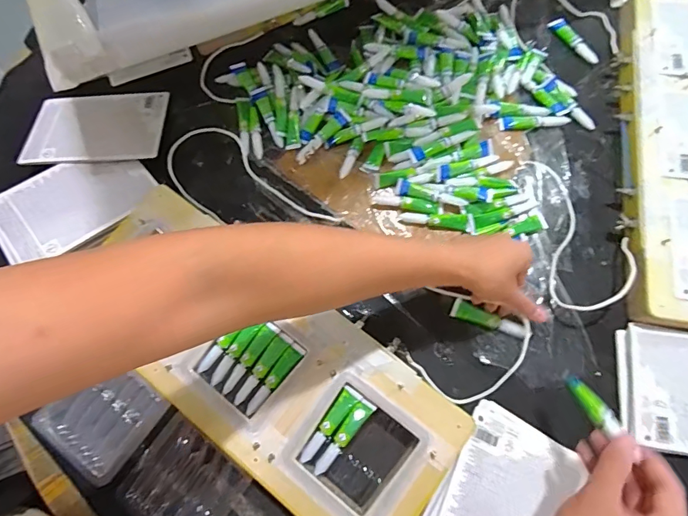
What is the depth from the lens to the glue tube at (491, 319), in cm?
47.4
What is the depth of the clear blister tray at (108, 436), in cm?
45.3
